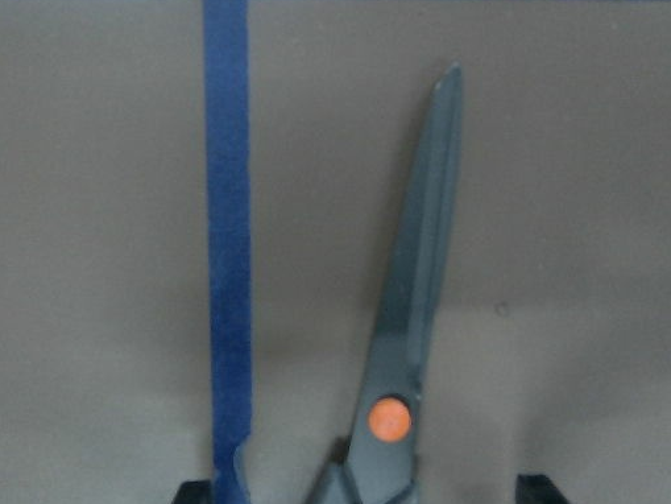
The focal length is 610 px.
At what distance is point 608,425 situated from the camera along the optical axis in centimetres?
15.5

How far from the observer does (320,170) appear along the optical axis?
0.145 m

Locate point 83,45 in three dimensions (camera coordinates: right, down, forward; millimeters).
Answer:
(-57, -47, 140)

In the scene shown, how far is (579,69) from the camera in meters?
0.145

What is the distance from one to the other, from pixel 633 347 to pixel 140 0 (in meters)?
0.143

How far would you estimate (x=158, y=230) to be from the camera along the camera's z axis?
145mm

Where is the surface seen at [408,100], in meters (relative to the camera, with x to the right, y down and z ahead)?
(0.017, -0.035, 0.144)

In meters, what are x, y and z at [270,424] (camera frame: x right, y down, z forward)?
(-0.016, 0.043, 0.152)

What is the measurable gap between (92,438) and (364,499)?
0.229 ft

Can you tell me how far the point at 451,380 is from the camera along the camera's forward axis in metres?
0.152

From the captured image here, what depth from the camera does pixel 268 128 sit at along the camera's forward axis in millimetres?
143

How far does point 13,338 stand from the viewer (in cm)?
14.7

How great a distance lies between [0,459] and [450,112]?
14.0 centimetres

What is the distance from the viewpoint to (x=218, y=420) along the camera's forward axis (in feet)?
0.495

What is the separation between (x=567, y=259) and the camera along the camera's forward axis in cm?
15.0

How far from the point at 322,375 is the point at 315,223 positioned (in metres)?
0.038

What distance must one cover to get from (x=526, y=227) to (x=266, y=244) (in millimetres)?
62

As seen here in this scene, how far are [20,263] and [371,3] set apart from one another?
0.102 metres
